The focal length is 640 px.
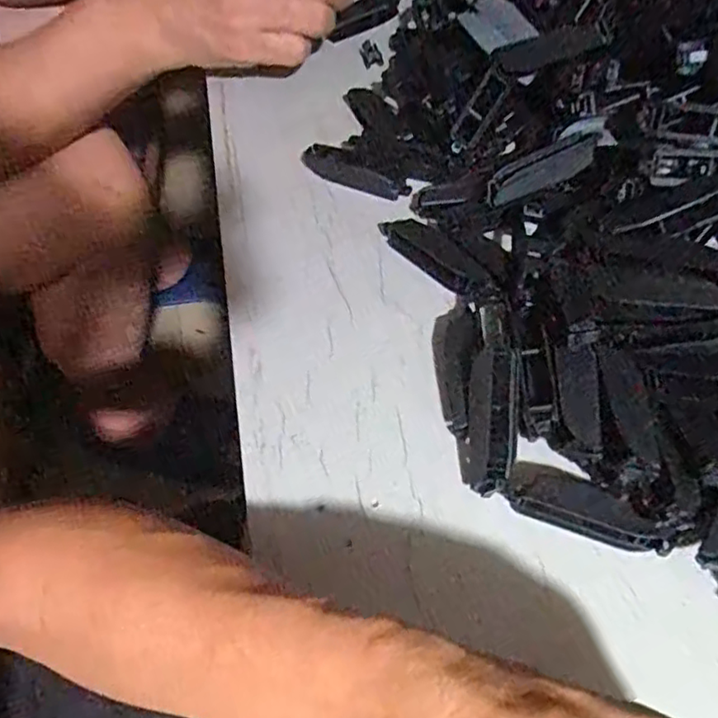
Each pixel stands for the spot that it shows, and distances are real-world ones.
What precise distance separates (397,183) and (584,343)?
185mm

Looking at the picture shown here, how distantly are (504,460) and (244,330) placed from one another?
0.17m

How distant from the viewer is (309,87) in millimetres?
475

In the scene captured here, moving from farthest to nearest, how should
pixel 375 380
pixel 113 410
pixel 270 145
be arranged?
pixel 113 410
pixel 270 145
pixel 375 380

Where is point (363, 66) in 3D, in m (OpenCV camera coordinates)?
(0.003, -0.216, 0.475)

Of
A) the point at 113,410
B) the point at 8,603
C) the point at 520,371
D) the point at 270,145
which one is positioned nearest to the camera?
the point at 8,603

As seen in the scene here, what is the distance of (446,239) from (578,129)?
10.0 centimetres

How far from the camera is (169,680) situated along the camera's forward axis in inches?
9.58

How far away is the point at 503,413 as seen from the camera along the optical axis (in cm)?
31.3

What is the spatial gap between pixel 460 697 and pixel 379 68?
1.401ft

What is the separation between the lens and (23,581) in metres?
0.25

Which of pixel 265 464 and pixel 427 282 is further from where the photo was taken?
pixel 427 282

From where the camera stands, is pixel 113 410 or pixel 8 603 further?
pixel 113 410

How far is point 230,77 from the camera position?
0.49 metres

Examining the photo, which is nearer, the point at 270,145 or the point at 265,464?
the point at 265,464

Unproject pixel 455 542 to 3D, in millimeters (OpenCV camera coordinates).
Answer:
(46, 87, 306)

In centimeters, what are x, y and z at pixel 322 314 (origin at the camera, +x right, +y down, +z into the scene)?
(-2.2, -2.6, 37.9)

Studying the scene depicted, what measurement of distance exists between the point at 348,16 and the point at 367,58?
42 millimetres

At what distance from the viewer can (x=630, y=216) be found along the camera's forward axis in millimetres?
329

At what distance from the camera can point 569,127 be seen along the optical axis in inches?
15.07

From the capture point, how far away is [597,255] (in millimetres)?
327

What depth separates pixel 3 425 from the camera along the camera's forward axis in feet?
2.58

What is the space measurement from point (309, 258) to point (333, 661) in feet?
0.83
